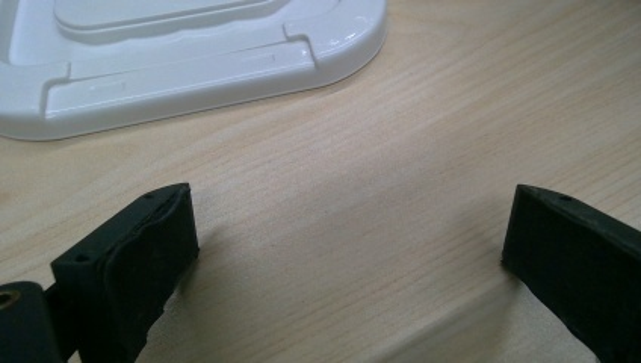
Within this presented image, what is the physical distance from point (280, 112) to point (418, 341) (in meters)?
0.087

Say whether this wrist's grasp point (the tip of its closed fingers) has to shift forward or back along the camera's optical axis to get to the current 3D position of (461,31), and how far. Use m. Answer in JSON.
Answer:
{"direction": "forward", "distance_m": 0.027}

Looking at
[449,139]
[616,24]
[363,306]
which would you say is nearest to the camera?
[363,306]

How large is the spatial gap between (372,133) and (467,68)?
0.051 m

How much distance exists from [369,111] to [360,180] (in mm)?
29

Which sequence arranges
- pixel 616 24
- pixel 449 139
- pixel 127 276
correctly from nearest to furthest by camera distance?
pixel 127 276 → pixel 449 139 → pixel 616 24

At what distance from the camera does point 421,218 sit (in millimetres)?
104

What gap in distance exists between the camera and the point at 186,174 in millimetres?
111

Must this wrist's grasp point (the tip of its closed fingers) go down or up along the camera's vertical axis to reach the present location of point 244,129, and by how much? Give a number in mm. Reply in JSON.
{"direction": "up", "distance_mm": 26}

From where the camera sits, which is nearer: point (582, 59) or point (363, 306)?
point (363, 306)

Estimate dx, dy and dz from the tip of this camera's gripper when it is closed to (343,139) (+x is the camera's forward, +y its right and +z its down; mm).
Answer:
(3, -1, -22)

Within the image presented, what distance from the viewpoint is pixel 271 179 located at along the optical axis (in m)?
0.110

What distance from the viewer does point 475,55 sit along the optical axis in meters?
0.134

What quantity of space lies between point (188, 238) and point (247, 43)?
0.262ft

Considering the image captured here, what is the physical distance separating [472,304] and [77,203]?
0.415 feet

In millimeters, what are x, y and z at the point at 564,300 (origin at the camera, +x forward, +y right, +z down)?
(70, 52, 25)

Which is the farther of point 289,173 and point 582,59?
point 582,59

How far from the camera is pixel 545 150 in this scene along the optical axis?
115 millimetres

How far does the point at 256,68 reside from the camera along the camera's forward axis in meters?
0.118

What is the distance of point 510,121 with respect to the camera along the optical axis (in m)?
0.120

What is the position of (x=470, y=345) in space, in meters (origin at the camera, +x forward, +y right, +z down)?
(0.088, 0.040, 0.044)

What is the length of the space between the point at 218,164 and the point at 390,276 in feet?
0.220

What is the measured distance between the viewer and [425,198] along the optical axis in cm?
10.7

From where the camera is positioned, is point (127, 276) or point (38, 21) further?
point (38, 21)

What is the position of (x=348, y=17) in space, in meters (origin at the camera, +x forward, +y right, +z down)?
(0.125, 0.011, -0.063)

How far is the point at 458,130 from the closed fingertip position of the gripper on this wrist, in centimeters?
4.8

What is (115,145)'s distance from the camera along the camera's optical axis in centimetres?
11.6
